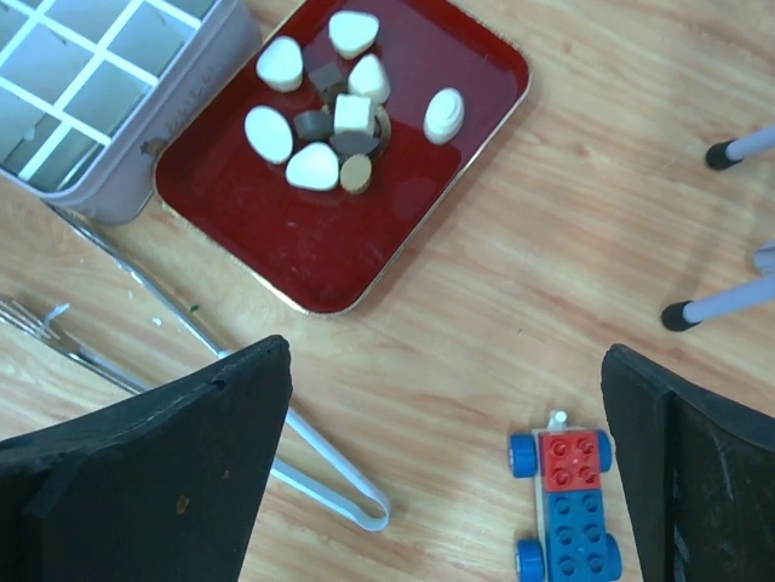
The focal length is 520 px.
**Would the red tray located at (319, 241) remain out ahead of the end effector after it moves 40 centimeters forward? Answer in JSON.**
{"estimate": false}

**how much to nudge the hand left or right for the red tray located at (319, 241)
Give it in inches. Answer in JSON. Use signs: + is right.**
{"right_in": -3.7}

